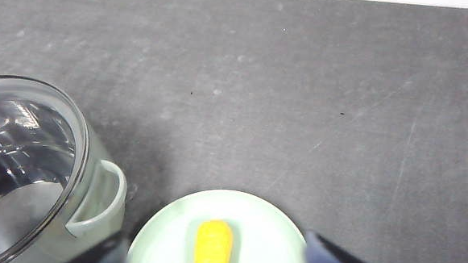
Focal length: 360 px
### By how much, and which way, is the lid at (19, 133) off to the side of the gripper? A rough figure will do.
Left by 9 inches.

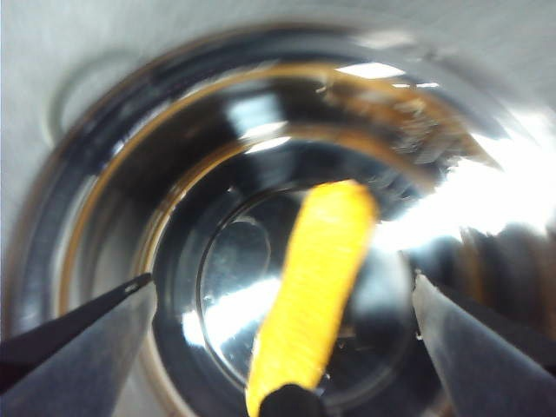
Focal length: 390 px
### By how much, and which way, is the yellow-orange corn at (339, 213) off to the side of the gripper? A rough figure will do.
Right by 1 inch.

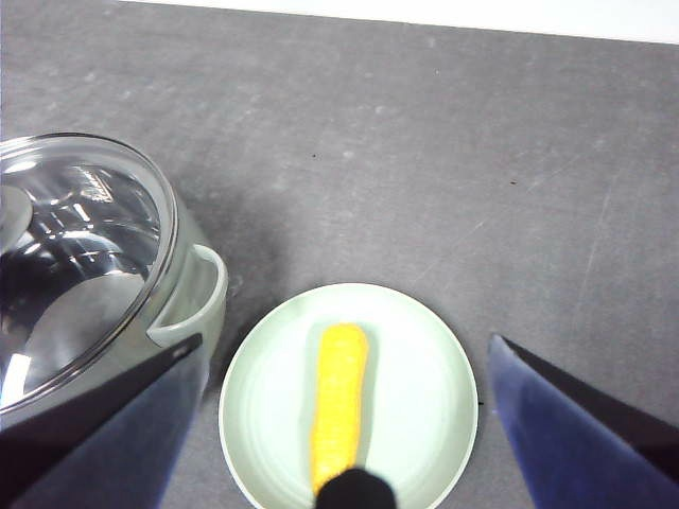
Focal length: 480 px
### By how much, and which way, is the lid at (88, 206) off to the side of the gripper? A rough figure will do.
Left by 9 inches.

